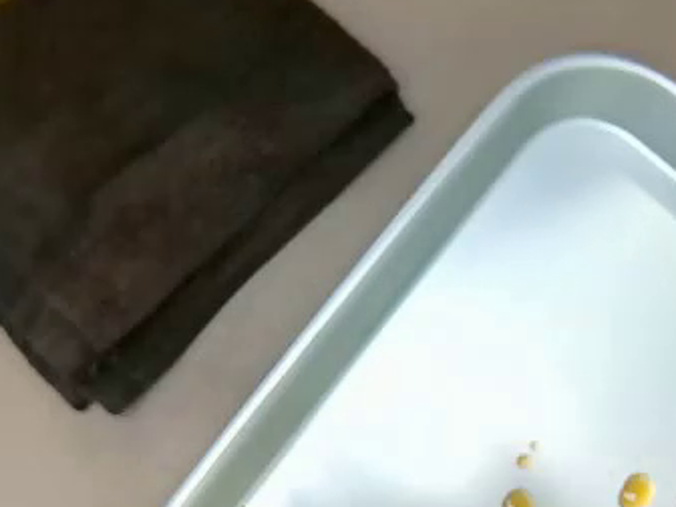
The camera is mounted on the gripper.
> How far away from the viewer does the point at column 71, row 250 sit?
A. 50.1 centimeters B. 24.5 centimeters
B.
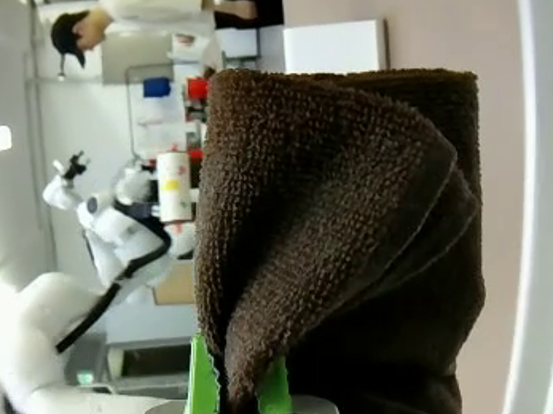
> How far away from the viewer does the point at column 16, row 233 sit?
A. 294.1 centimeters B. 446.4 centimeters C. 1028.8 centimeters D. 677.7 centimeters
B.
